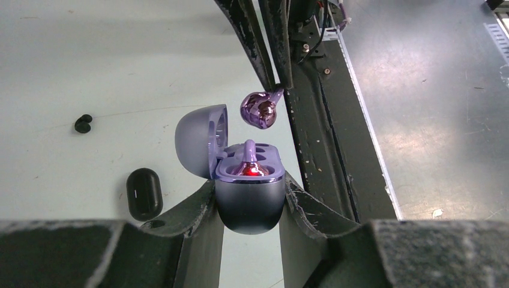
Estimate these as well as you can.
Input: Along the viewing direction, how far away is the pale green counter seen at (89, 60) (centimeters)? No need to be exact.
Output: Maybe 40 centimeters.
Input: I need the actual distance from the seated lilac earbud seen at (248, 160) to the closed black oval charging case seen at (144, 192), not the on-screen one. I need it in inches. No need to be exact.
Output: roughly 10 inches
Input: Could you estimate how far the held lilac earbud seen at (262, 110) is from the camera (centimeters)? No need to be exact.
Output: Estimated at 12 centimeters.
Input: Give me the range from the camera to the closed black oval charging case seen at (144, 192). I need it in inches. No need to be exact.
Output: 12 inches or so.
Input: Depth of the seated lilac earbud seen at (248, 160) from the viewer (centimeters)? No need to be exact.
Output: Around 10 centimeters.
